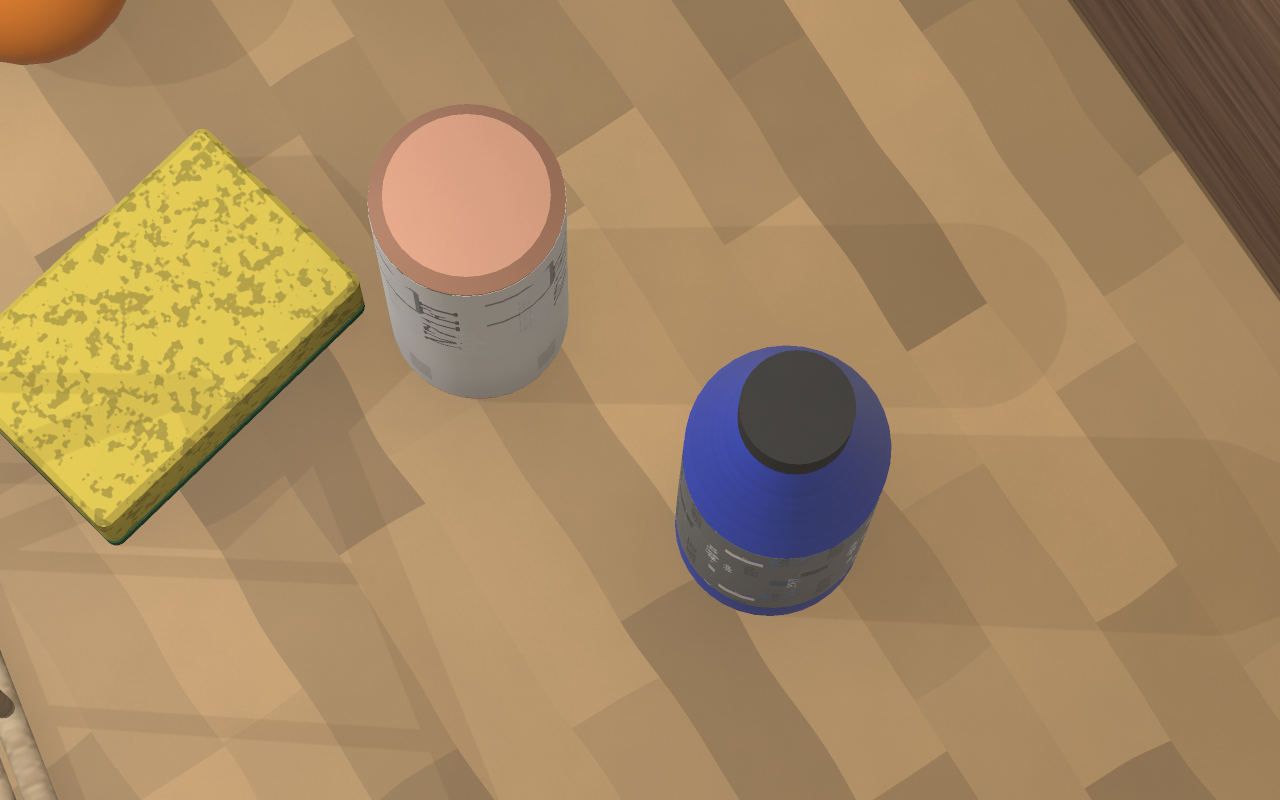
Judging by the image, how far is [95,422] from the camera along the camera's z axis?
1.097 metres

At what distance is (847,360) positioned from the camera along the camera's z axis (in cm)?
113.8

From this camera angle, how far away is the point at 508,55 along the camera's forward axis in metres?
1.157

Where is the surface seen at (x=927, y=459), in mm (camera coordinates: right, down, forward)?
(86, 18, 1131)

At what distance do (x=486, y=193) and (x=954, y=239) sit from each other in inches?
7.63

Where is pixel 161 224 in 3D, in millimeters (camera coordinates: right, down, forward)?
(-140, -51, 1110)

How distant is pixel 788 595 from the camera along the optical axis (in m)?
1.086

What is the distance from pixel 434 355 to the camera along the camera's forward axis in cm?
108.6

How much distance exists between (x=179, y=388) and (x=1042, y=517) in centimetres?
25.8

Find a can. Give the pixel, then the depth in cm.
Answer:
(472, 248), 100.5 cm

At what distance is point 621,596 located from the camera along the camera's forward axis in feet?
3.678

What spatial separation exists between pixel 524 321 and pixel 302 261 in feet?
0.289

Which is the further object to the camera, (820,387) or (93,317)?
(93,317)

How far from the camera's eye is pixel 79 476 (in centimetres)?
109.3

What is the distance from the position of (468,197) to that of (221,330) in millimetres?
127

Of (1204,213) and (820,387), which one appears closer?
(820,387)

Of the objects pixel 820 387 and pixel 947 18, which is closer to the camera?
pixel 820 387

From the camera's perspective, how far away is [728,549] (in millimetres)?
1038
